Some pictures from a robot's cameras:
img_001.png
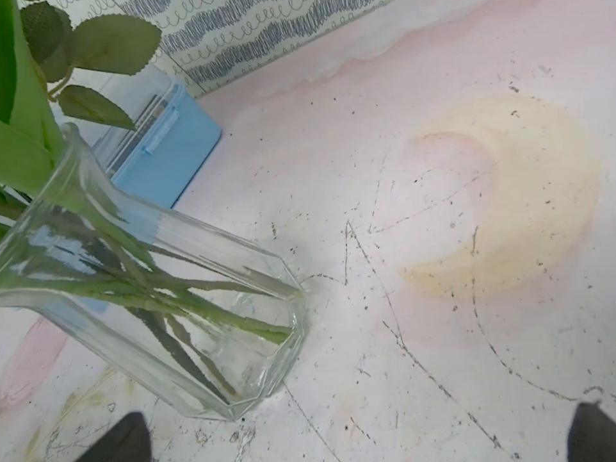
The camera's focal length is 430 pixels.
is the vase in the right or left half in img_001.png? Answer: Left.
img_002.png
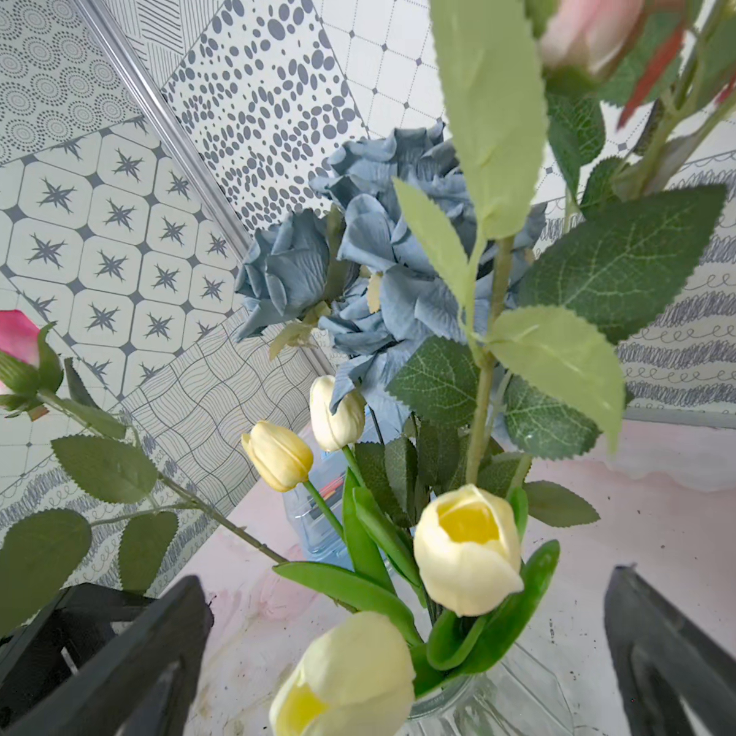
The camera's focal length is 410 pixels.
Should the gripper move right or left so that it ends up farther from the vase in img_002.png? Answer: Left.
